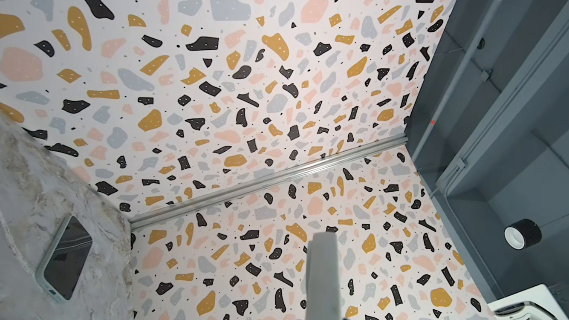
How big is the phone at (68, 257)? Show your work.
True span ≈ 13.8 cm
Endpoints: (49, 293), (84, 228)
Span in pixels = √((84 - 49)² + (293 - 228)²) = 74 px
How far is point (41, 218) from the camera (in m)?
0.488
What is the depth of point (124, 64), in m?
0.515
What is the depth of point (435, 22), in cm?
72.8
